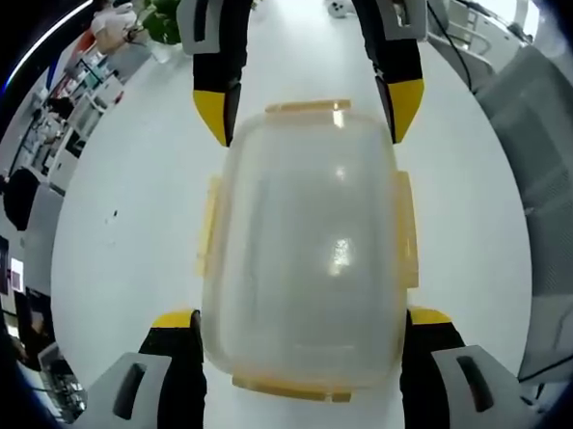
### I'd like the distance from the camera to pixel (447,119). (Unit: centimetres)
18

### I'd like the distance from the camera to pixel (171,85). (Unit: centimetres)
37

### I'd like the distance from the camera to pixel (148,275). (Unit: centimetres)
20

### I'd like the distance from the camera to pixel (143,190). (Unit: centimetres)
25

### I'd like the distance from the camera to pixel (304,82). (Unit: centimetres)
25

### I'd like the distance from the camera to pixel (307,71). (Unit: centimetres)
26

